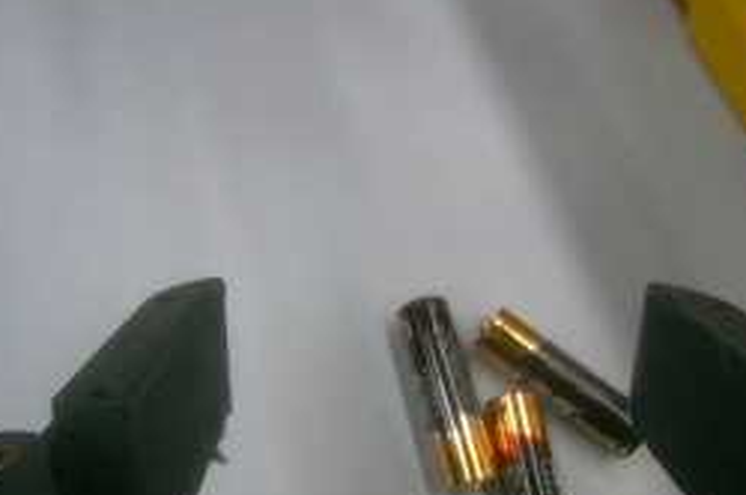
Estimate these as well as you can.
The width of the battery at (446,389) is 13 mm.
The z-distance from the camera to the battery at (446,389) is 161 mm.
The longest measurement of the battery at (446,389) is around 49 mm.
